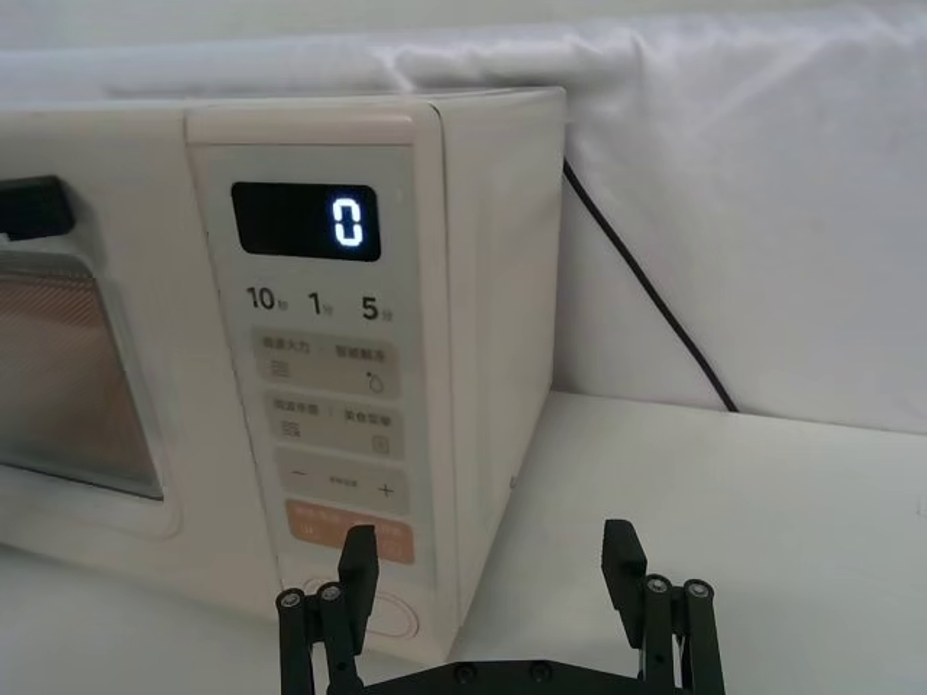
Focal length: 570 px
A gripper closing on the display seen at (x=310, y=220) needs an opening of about 0.023 m.
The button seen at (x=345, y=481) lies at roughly 0.226 m from the camera.
